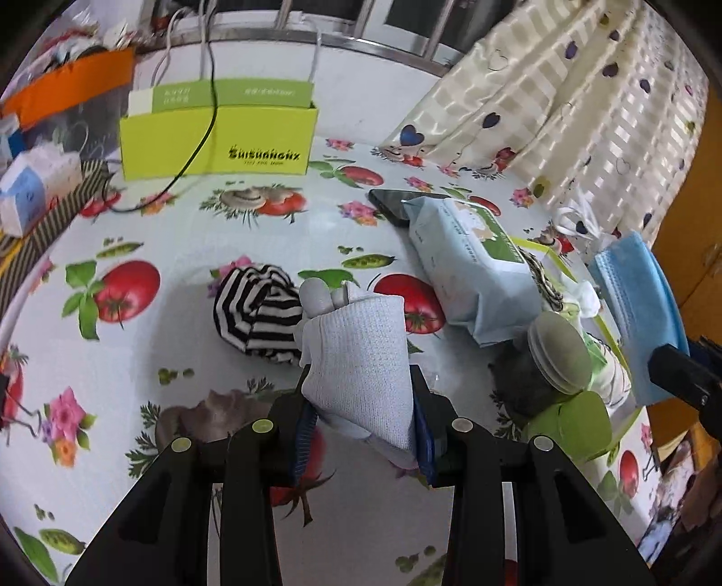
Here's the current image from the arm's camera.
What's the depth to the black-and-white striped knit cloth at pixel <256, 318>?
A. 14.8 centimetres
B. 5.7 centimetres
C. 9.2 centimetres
A
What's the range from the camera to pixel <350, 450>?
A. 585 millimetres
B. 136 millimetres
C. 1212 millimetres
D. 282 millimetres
B
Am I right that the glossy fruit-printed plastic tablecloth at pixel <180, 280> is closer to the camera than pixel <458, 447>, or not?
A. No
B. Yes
A
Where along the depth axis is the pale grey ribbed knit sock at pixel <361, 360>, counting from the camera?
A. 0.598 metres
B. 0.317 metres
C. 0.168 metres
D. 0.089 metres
D
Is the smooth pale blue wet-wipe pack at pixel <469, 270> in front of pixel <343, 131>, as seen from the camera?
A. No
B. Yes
B
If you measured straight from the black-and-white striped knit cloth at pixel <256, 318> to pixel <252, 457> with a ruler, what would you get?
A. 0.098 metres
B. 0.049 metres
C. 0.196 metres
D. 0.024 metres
A
